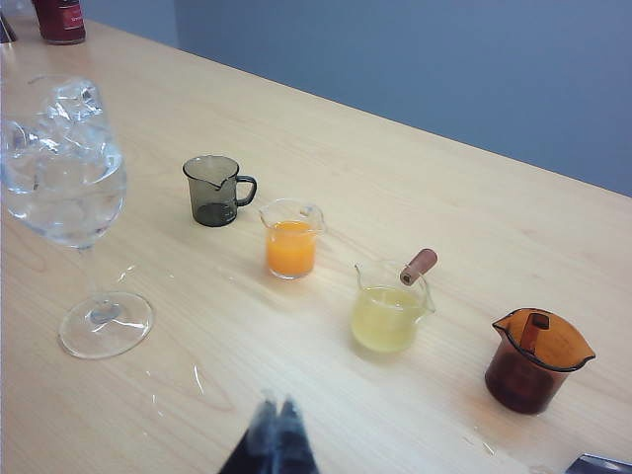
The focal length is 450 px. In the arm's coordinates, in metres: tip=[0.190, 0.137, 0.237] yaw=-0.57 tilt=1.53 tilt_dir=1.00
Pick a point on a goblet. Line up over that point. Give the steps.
Goblet: at (69, 197)
Going straight down, the gripper lands: below the picture
Offset right in the picture ≈ -0.145 m
Offset up in the picture ≈ 0.182 m
Picture right, in the arm's axes = (cos(yaw), sin(yaw)) = (cos(-0.57), sin(-0.57)) = (0.842, -0.540)
Picture up, in the arm's axes = (-sin(yaw), cos(yaw)) = (0.540, 0.842)
Move = offset right × picture right + offset up × picture up = -0.145 × (0.842, -0.540) + 0.182 × (0.540, 0.842) = (-0.024, 0.232) m
Target = tip + move = (0.190, 0.137) + (-0.024, 0.232) = (0.166, 0.369) m
Length of the move = √((-0.024)² + 0.232²) = 0.233 m
Lined up before moving (within 0.02 m)? 0.233 ≥ 0.02, so no
